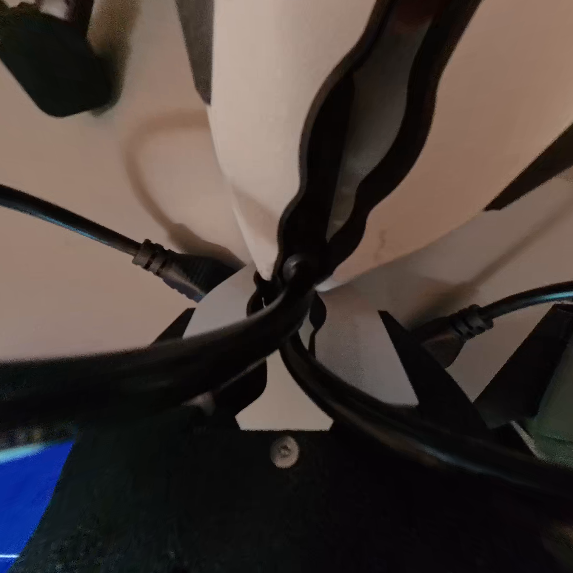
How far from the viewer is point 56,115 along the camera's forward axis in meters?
0.12

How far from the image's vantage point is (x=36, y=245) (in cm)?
16.9

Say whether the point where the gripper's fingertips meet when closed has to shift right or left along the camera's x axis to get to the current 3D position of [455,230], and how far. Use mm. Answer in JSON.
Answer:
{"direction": "right", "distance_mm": 111}

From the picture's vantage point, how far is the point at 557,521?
0.119 ft

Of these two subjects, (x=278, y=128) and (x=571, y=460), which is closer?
(x=278, y=128)

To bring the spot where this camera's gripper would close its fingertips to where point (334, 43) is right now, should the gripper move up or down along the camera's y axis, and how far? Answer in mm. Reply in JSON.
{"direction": "up", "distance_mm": 30}

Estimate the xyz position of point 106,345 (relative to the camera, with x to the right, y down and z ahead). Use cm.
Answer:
(-15.6, 5.1, 20.8)

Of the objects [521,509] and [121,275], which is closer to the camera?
[521,509]

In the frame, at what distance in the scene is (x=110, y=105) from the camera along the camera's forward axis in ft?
0.43

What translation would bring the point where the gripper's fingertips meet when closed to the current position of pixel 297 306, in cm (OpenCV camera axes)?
(0.4, 1.7, -6.4)

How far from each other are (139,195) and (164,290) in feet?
0.22

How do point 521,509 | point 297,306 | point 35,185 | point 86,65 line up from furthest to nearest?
1. point 35,185
2. point 86,65
3. point 297,306
4. point 521,509

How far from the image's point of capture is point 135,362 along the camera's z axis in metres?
0.04

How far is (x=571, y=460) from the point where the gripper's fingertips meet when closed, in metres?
0.34

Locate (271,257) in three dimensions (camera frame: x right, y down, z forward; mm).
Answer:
(-5, -9, 78)

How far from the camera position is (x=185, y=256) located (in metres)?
0.15

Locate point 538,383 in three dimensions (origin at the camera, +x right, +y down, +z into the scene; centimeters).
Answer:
(25.0, 9.6, 23.9)

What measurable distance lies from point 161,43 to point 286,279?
0.455 ft

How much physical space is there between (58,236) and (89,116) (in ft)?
0.27

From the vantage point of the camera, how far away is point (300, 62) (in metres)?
0.04

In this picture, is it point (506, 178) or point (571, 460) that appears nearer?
point (506, 178)

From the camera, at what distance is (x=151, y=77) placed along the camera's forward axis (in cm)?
12.6

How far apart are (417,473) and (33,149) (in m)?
0.23

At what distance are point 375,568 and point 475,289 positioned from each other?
19.1 cm

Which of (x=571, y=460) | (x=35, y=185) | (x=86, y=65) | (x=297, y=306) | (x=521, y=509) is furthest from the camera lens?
(x=571, y=460)

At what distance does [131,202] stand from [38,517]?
0.764ft

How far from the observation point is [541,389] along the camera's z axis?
241 millimetres
